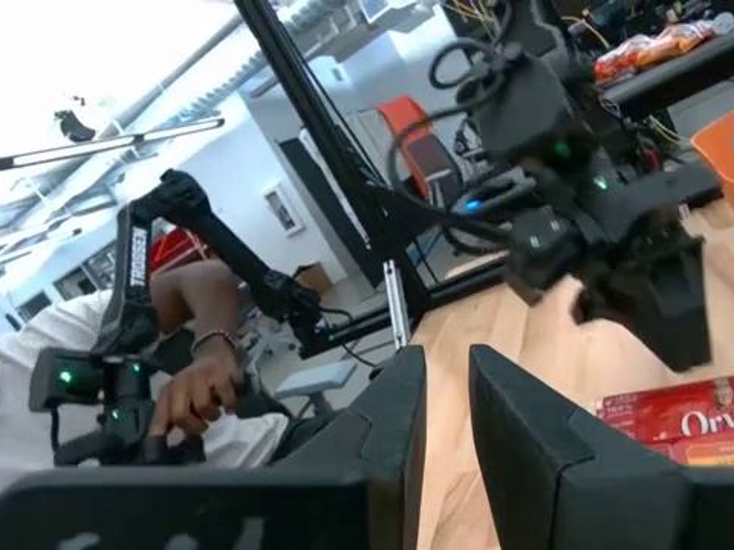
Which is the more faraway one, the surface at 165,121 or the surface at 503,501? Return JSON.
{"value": "surface at 165,121"}
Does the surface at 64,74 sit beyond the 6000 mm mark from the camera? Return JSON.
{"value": false}
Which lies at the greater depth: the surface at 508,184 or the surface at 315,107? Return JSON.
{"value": "surface at 508,184"}
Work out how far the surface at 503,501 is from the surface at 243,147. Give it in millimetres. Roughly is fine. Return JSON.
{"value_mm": 5143}
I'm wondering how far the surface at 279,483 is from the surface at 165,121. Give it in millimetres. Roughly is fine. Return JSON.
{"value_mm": 5235}
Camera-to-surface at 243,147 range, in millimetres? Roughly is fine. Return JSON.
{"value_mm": 4915}
